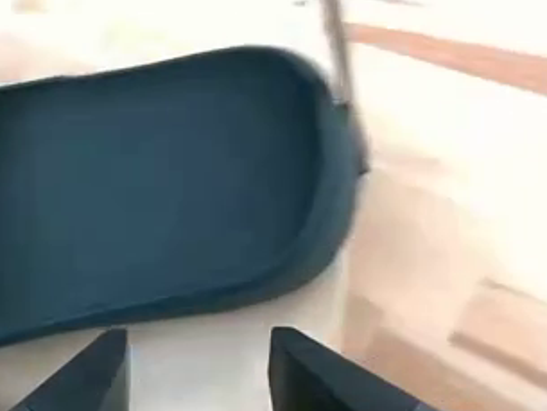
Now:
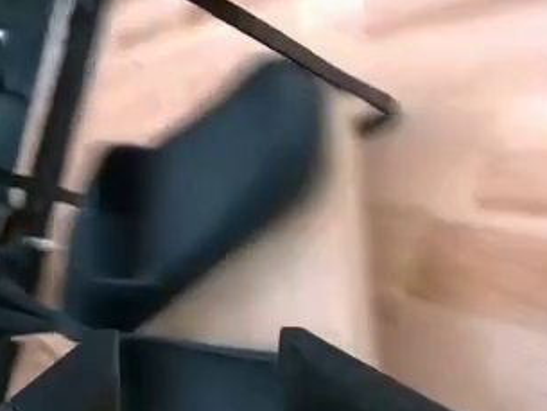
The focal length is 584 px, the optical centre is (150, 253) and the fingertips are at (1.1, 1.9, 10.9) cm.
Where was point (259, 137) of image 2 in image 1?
[233, 150]
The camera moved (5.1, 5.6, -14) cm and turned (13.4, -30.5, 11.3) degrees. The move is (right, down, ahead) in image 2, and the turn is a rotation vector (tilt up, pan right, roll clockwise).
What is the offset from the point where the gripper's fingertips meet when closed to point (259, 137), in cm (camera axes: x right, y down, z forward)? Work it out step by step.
Match in image 1: (233, 150)
Lens distortion: small
Without the rotation = (233, 150) rotated by (-13.4, 30.5, -11.3) degrees = (594, 228)
Parallax in x = 594 - 259 = 335 px
Pixels from centre = 594 - 150 = 444 px
Depth = (focal length · move right - pixels from centre · move ahead) / parallax = (584 · 5.1 - 444 · (-14)) / 335 = (2978.4 - (-6216)) / 335 = 9194.4 / 335 = 27.4 cm
Right of the camera = (x - centre x) · depth / focal length = (259 - 150) · 27.4 / 584 = 5.1 cm
Down from the camera = (y - centre y) · depth / focal length = (137 - 253) · 27.4 / 584 = -5.4 cm
Offset = (right, down, depth) - fingertips = (5.1, -5.4, 27.4) - (1.1, 1.9, 10.9) = (4.0, -7.3, 16.5) cm
Would the fingertips close on that exact spot? no
